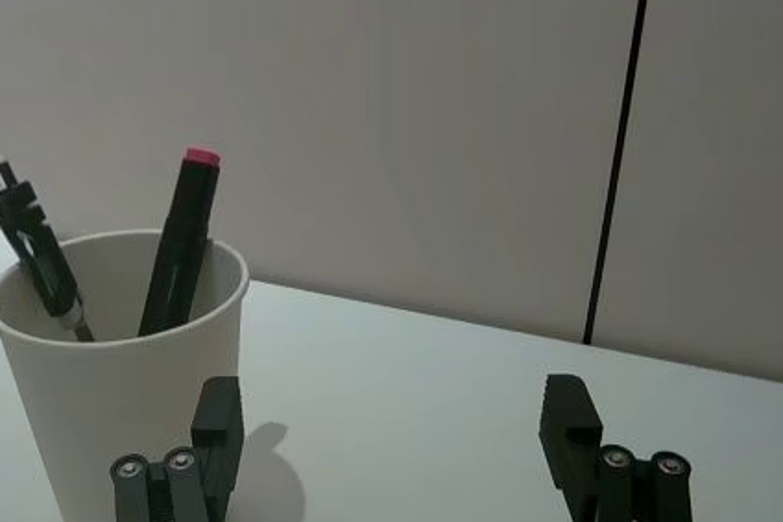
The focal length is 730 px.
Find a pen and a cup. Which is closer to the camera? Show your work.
Pen: at (185, 229), depth: about 25.6 cm
Cup: at (115, 395), depth: about 22.6 cm
Comparison: 22.6 < 25.6
Closer: cup
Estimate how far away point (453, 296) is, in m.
0.47
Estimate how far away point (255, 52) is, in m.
0.45
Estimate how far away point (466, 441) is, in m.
0.36
